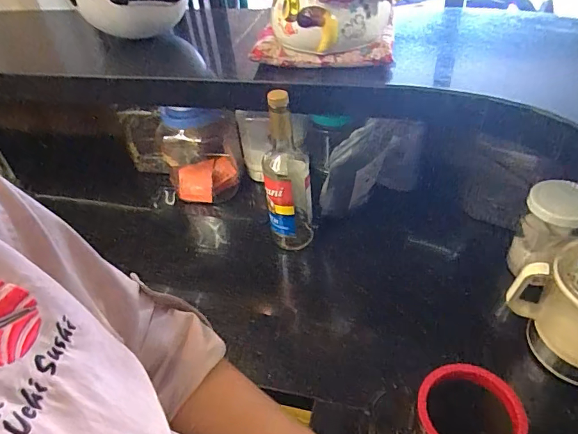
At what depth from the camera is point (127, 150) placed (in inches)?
41.34

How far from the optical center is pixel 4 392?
0.561 feet

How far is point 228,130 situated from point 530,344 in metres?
0.683

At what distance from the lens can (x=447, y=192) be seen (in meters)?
0.800

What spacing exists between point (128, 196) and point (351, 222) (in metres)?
0.641

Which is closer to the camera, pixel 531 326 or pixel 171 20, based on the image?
pixel 531 326

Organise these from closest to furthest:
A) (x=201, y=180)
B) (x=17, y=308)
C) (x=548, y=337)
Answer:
(x=17, y=308)
(x=548, y=337)
(x=201, y=180)

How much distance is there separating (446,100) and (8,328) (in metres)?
0.578

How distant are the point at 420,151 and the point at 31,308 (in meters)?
0.635

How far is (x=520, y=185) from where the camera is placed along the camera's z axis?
2.436ft

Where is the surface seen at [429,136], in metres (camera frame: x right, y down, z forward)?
(0.220, -0.127, 0.680)

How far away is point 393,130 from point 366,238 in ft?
0.950

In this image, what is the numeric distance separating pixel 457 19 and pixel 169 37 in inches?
21.57

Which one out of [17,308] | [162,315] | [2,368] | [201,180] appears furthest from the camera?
[201,180]

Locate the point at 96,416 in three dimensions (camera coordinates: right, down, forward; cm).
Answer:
(-8.5, 8.8, 19.0)

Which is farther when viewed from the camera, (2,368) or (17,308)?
(17,308)

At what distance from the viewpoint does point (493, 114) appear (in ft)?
2.032

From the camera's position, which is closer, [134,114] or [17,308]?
[17,308]

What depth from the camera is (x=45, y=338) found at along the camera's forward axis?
7.71 inches

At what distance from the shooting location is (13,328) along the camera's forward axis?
18.9 cm

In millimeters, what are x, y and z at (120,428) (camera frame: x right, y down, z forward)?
(-77, 96, 195)

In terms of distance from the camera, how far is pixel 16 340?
18.8cm

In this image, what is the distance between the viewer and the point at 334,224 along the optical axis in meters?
0.884
